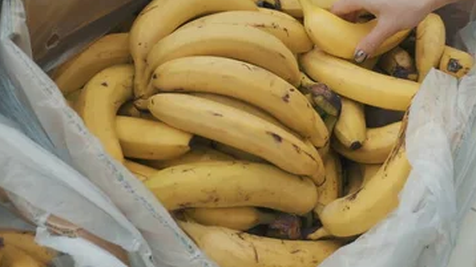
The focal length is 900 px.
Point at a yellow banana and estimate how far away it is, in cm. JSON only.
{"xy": [243, 89], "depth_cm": 90.0}
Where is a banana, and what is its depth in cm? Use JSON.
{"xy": [239, 132], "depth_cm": 87.5}
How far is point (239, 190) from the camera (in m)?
0.881
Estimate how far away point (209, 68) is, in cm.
89.6
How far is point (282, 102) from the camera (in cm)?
90.3
